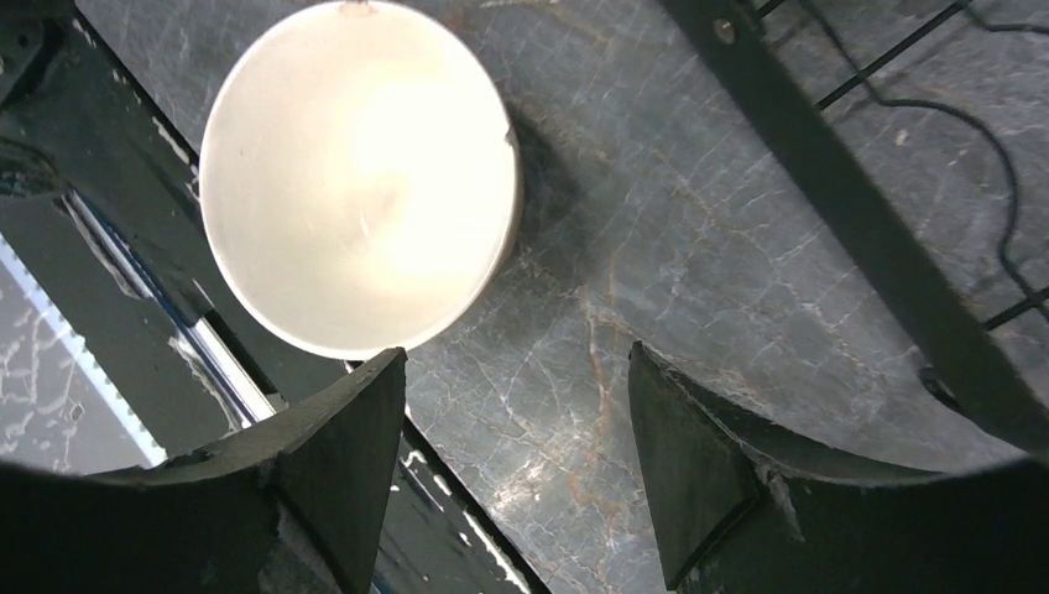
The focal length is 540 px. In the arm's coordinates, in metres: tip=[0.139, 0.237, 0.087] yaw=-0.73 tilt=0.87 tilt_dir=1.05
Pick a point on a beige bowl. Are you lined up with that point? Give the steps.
Beige bowl: at (361, 197)
Going straight down, the gripper lands at: (561, 331)
Error right in the image ≈ -0.085 m
Error up in the image ≈ 0.057 m
Image right, in the arm's axes = (cos(yaw), sin(yaw)) = (cos(-0.73), sin(-0.73)) = (0.745, -0.667)
Image up, in the arm's axes = (-sin(yaw), cos(yaw)) = (0.667, 0.745)
Move = error right × image right + error up × image up = -0.085 × (0.745, -0.667) + 0.057 × (0.667, 0.745) = (-0.025, 0.099) m
Goal = tip + move = (0.139, 0.237) + (-0.025, 0.099) = (0.114, 0.336) m
Distance to move = √((-0.025)² + 0.099²) = 0.102 m
Lined up (within 0.02 m)? 0.102 ≥ 0.02, so no
